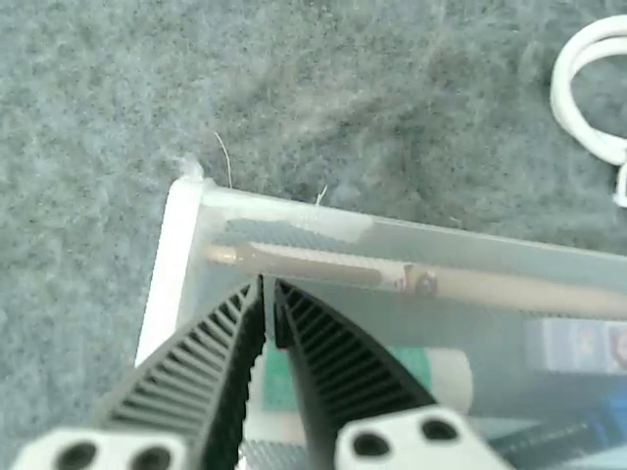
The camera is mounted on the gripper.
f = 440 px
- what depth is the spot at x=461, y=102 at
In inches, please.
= 7.0
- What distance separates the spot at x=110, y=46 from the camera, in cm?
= 19.1
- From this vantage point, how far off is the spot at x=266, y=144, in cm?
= 17.3
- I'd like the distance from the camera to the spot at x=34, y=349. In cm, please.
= 15.2
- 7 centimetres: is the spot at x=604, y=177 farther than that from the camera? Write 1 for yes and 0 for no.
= 1
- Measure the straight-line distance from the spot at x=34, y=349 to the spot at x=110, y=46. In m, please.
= 0.127
